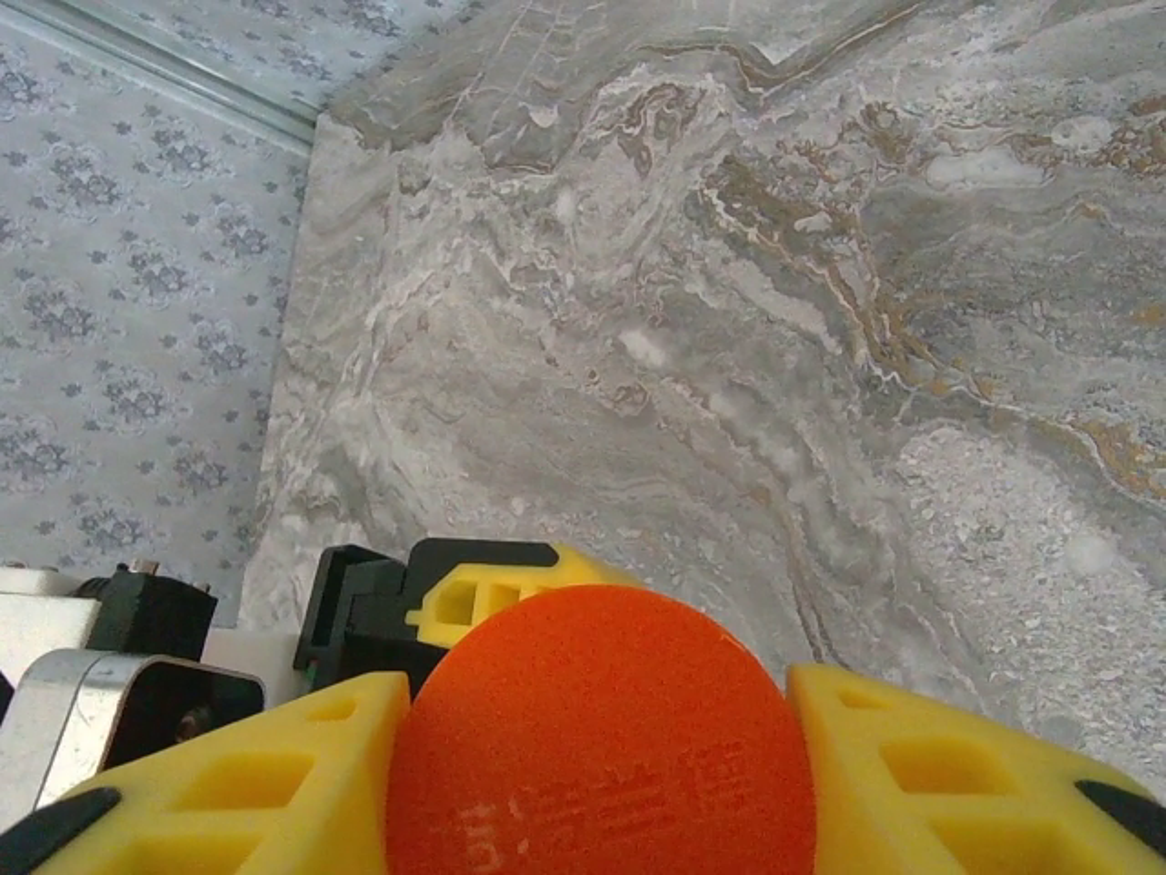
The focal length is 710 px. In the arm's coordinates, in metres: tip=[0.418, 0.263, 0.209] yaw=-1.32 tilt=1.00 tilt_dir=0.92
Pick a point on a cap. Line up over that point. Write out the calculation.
Cap: at (602, 746)
Going straight down, the gripper lands at: (593, 707)
Error right in the picture ≈ 0.015 m
Error up in the picture ≈ -0.002 m
Picture right, in the arm's axes = (cos(yaw), sin(yaw)) = (cos(-1.32), sin(-1.32)) = (0.248, -0.969)
Picture up, in the arm's axes = (-sin(yaw), cos(yaw)) = (0.969, 0.248)
Move = error right × picture right + error up × picture up = 0.015 × (0.248, -0.969) + (-0.002) × (0.969, 0.248) = (0.002, -0.015) m
Goal = tip + move = (0.418, 0.263) + (0.002, -0.015) = (0.420, 0.248) m
Length of the move = √(0.002² + (-0.015)²) = 0.015 m
Already lined up (within 0.02 m)? 0.015 < 0.02, so yes
